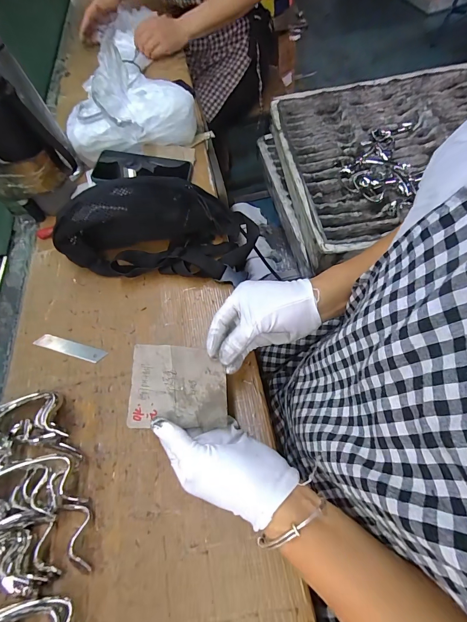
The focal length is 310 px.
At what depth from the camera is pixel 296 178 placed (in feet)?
2.154

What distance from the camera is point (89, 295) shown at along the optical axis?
45.0 centimetres

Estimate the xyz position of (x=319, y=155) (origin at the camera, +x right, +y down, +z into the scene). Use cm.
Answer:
(20.3, -36.6, 72.7)

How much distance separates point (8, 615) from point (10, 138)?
538mm

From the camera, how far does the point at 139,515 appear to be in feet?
1.013

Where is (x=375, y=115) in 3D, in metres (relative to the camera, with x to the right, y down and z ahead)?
(0.362, -0.498, 0.790)

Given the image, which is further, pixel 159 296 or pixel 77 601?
pixel 159 296

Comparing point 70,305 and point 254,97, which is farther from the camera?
point 254,97

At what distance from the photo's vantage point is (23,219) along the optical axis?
541 mm

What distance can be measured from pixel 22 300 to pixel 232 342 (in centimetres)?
34.1

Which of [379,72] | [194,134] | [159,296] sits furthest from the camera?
[379,72]

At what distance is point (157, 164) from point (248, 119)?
1.868 ft

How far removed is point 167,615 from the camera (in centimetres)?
27.0

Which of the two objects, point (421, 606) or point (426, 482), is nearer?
point (426, 482)

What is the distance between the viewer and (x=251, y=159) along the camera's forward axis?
1.416 meters

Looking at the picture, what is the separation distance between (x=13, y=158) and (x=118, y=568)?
53.9 centimetres

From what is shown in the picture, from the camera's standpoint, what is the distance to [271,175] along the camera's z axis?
2.673 ft

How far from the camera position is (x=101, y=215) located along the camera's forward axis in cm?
41.0

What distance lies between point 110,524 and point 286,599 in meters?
0.177

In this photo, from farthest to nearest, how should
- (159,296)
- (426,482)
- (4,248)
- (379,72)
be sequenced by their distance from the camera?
(379,72) → (4,248) → (159,296) → (426,482)

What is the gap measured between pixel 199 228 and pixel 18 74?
0.374 meters

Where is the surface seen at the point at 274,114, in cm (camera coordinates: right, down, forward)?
(10.5, -49.9, 78.7)

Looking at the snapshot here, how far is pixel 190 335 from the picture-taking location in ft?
1.328
